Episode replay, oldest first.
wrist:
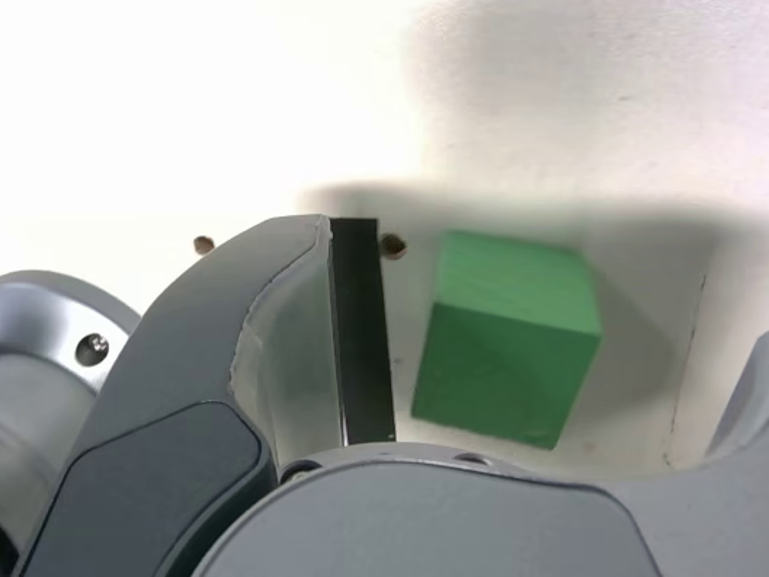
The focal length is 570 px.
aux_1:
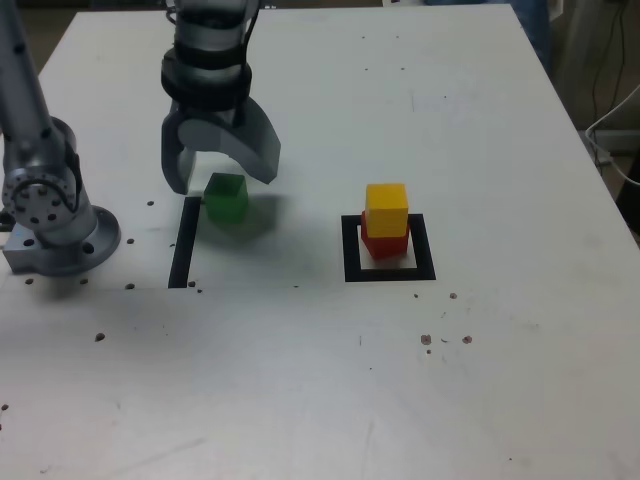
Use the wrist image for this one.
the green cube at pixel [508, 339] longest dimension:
0.06 m
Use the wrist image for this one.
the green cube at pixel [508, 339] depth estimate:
0.14 m
